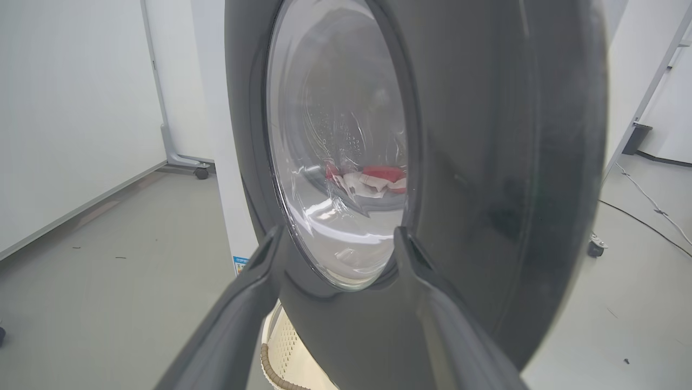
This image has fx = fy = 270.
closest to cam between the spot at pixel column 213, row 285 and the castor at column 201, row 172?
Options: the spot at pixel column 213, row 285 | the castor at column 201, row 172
the spot at pixel column 213, row 285
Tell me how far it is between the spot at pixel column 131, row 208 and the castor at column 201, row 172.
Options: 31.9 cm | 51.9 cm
31.9 cm
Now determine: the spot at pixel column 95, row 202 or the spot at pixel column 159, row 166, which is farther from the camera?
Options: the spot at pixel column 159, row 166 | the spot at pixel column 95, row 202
the spot at pixel column 159, row 166
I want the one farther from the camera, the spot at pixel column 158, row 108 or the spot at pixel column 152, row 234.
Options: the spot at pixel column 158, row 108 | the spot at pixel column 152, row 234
the spot at pixel column 158, row 108
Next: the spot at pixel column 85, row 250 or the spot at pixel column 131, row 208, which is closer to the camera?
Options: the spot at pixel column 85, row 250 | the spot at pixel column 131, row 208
the spot at pixel column 85, row 250
